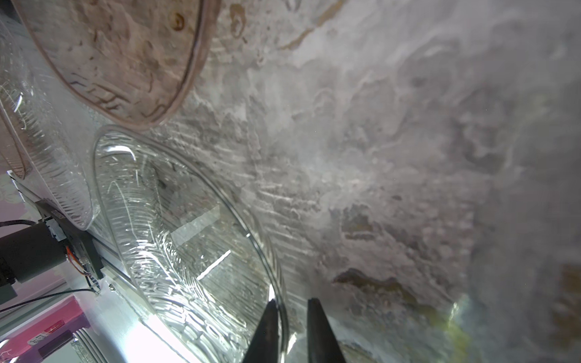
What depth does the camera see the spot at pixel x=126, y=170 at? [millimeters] 154 mm
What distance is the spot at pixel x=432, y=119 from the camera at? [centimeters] 6 cm
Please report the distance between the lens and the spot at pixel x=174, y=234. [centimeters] 15 cm
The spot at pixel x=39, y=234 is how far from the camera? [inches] 12 in
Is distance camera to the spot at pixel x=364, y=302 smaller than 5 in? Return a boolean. true
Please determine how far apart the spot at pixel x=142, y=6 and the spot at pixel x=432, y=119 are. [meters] 0.12 m
